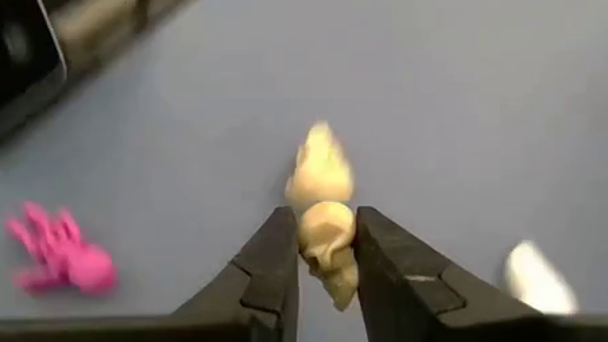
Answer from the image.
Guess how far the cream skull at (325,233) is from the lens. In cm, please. 10.0 cm.
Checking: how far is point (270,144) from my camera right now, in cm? 16.7 cm.
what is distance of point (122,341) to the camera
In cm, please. 3.4 cm.
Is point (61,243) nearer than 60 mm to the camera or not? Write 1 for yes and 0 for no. 0
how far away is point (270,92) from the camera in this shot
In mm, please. 181 mm.
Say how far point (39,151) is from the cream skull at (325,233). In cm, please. 10.8 cm.
